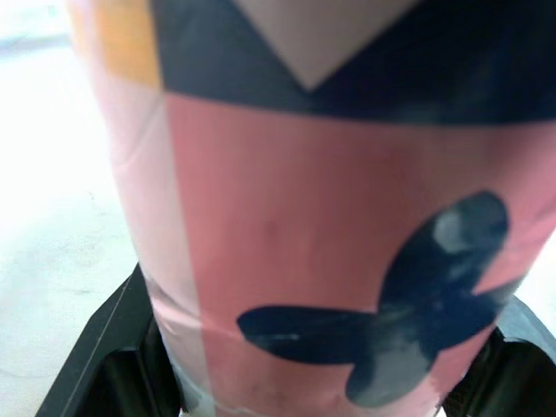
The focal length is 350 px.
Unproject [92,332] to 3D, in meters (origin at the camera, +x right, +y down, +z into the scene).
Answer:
(-0.033, 0.022, 0.061)

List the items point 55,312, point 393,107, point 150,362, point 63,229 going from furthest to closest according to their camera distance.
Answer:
point 63,229
point 55,312
point 150,362
point 393,107

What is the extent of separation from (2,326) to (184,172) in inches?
4.07

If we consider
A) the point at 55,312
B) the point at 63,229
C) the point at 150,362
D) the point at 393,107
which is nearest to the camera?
the point at 393,107

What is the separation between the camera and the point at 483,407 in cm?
6.3

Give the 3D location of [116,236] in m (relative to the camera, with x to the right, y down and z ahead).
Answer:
(-0.065, 0.011, 0.139)

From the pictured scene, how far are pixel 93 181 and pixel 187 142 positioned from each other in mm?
147

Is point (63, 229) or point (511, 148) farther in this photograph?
point (63, 229)

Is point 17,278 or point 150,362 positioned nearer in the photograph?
point 150,362

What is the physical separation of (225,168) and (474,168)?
0.03m

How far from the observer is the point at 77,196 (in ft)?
0.52

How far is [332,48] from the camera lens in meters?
0.04

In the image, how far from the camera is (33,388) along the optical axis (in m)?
0.09

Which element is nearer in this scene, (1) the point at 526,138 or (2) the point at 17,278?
(1) the point at 526,138

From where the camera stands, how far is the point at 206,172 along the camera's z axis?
0.145ft

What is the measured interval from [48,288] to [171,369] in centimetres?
7.8

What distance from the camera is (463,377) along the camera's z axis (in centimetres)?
6.5

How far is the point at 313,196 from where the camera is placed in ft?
0.14

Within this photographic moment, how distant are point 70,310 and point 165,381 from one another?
0.216 feet

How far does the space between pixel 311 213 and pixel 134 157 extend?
0.084 ft

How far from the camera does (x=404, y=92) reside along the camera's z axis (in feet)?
0.12

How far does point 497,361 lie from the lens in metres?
0.06

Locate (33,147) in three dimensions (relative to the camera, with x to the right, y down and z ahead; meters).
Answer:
(-0.135, -0.034, 0.190)
